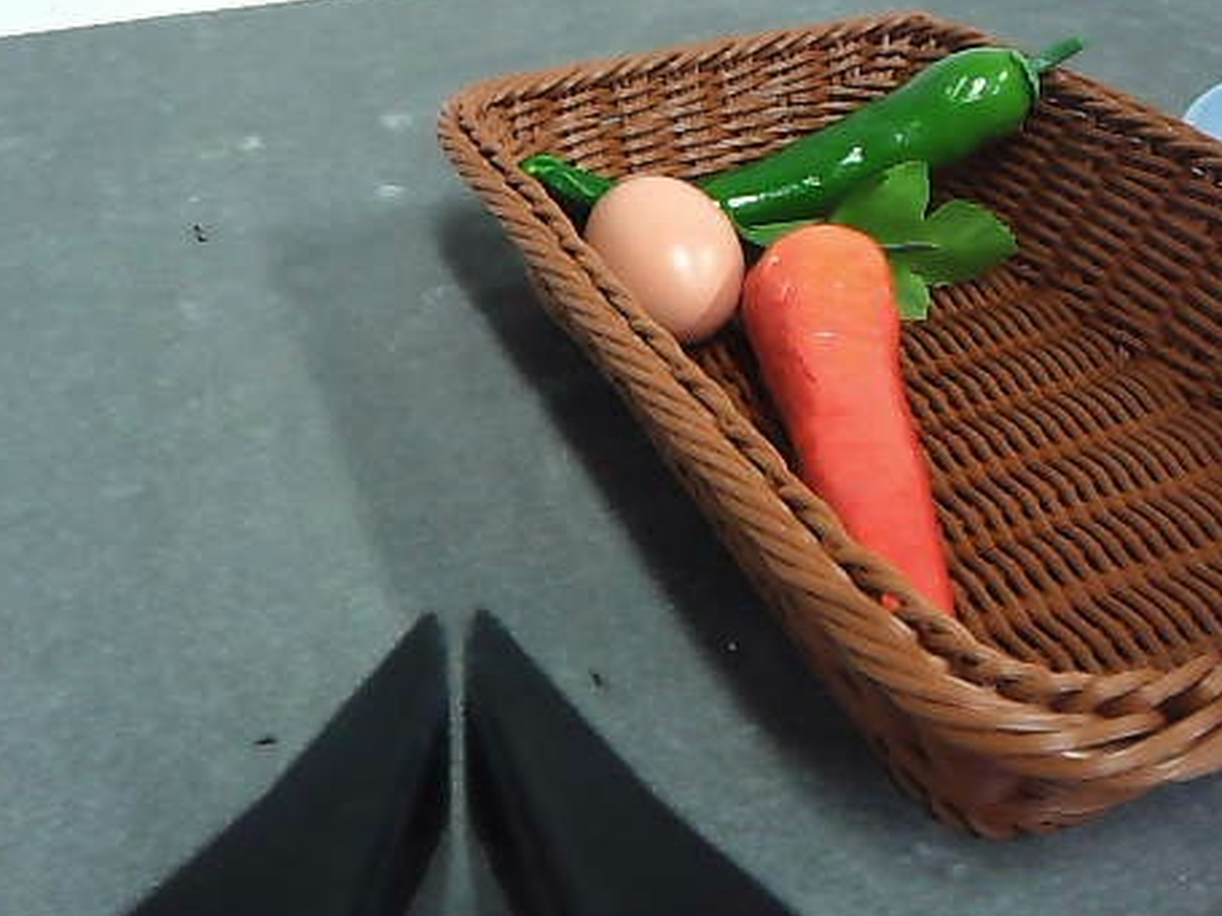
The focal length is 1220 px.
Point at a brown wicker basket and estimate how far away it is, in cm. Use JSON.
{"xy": [1083, 651], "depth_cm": 25.7}
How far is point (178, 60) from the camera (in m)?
0.641
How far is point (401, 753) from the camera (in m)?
0.092
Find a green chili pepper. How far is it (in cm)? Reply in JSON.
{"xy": [871, 141], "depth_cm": 39.1}
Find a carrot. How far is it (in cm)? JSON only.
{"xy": [852, 406], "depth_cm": 28.3}
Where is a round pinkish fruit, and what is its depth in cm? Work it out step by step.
Position in the image: (664, 253)
Edge pixels: (612, 188), (735, 311)
Size in pixels = √((735 - 612)² + (311 - 188)²) = 174 px
Real size ≈ 5.3 cm
Depth = focal length · real size / size in pixels = 1220 · 5.3 / 174 = 37.2 cm
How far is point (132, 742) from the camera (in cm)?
26.7
